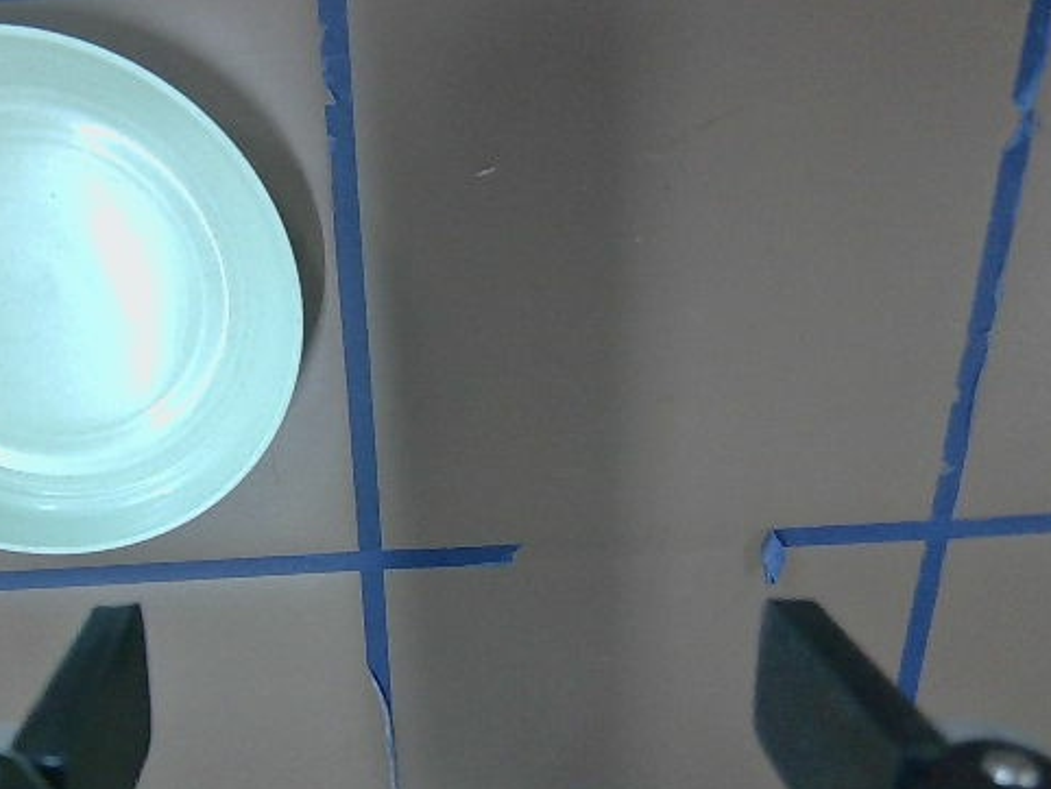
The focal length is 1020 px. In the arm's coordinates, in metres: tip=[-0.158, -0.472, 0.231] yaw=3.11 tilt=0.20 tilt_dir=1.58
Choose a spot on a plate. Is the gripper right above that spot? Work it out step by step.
Plate: at (22, 295)
Going straight down, the gripper lands at: (414, 234)
Gap right in the image: about -0.145 m
Gap up in the image: about -0.020 m
Image right, in the arm's axes = (cos(yaw), sin(yaw)) = (cos(3.11), sin(3.11)) = (-1.000, 0.032)
Image up, in the arm's axes = (-sin(yaw), cos(yaw)) = (-0.032, -1.000)
Move = gap right * image right + gap up * image up = -0.145 * (-1.000, 0.032) + (-0.020) * (-0.032, -1.000) = (0.146, 0.015) m
Goal = tip + move = (-0.158, -0.472) + (0.146, 0.015) = (-0.012, -0.457) m
Length of the move = sqrt(0.146^2 + 0.015^2) = 0.147 m
Lined up (within 0.02 m)? 0.147 >= 0.02, so no
